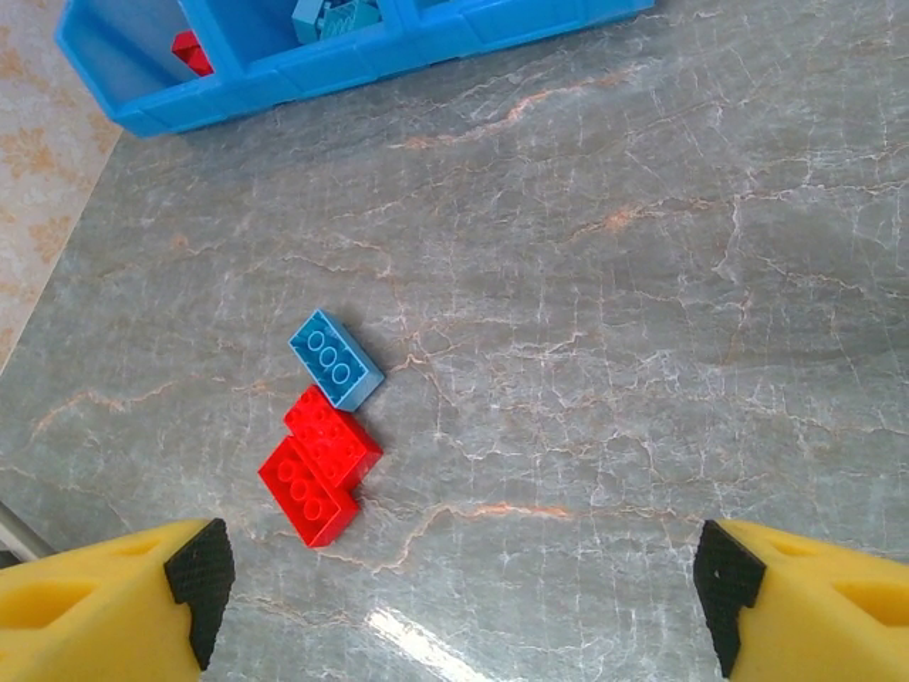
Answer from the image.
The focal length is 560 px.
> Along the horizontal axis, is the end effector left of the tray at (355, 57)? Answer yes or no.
no
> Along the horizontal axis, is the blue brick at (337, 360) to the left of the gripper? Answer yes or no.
yes
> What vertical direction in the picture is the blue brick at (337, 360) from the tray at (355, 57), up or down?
down
